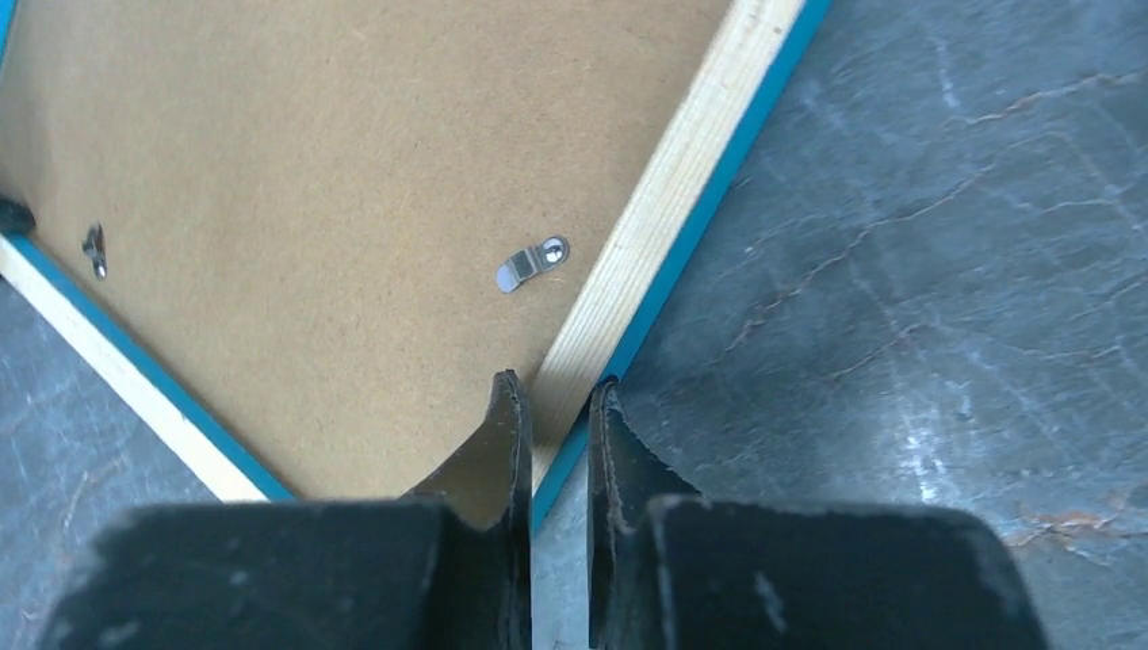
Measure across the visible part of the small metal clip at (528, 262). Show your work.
Physical size: about 2.3 cm
Edges: (495, 282), (566, 242)
Apparent size = sqrt((566 - 495)^2 + (282 - 242)^2) = 81 px
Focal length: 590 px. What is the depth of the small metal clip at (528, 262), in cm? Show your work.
Depth = focal length * physical size / apparent size = 590 * 2.3 / 81 = 16.8 cm
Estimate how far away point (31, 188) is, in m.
0.257
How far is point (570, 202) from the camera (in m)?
0.156
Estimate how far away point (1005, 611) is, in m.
0.030
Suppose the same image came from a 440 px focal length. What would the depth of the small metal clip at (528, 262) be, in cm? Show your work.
Depth = focal length * physical size / apparent size = 440 * 2.3 / 81 = 12.5 cm
